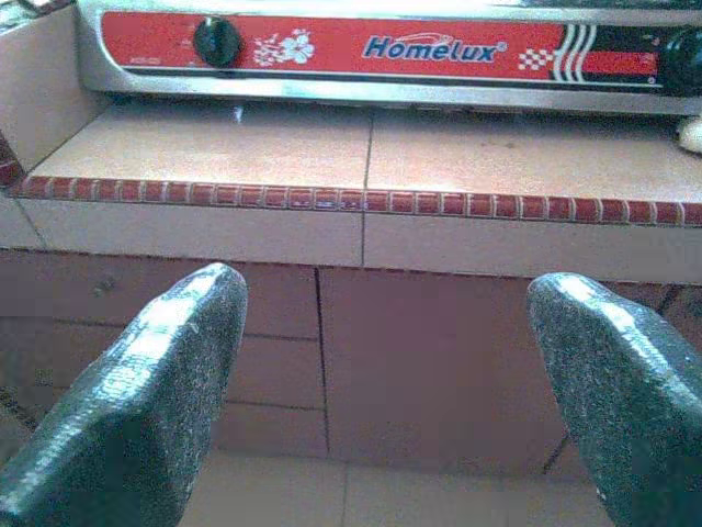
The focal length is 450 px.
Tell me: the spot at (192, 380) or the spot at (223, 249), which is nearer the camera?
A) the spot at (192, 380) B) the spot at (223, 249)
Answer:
A)
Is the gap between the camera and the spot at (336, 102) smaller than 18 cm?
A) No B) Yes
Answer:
A)
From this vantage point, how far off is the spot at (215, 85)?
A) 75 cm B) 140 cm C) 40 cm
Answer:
C)
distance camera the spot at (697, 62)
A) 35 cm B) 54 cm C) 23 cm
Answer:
A)
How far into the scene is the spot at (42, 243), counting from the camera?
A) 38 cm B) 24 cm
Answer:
A)
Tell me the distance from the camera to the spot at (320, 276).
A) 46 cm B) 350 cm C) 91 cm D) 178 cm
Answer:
A)
